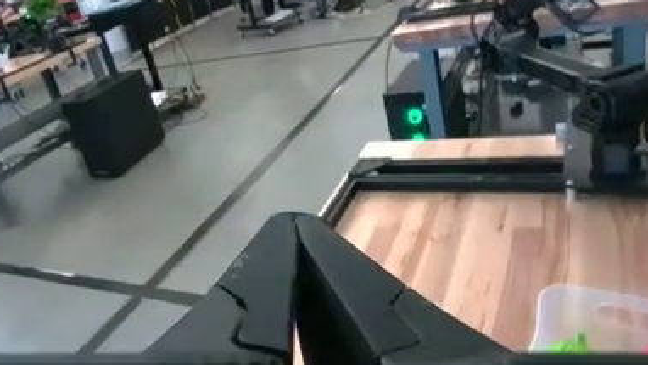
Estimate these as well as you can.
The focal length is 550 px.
the point at 172,123 camera depth:
4.43 m
camera range to the point at 477,282:
0.68 m
the point at 150,145/the point at 489,243 closer to camera:
The point at 489,243
the point at 335,323 depth from viewpoint:
0.08 m
the point at 150,145 → the point at 241,309 length:
4.00 m
the point at 608,121 z-depth:
0.74 m
